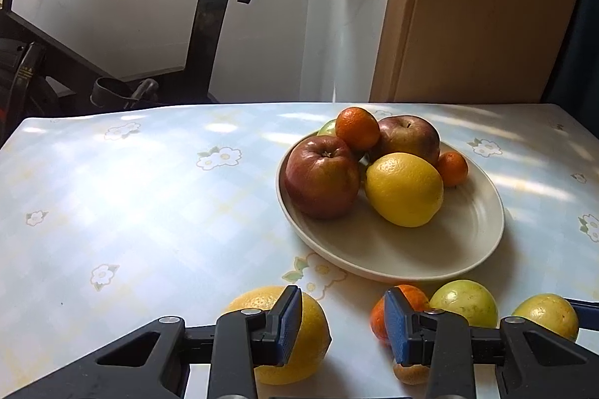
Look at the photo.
To centre the green fruit at (465, 297), which direction would be productive to pan, right or left?
right

For someone facing the lens head-on, which arm, right or left, would have to reach across their body to touch the green fruit at (465, 297)?
right

If you stood beside the camera facing the same way as the lens, which side is the beige plate at (465, 230) on, right or left?
right

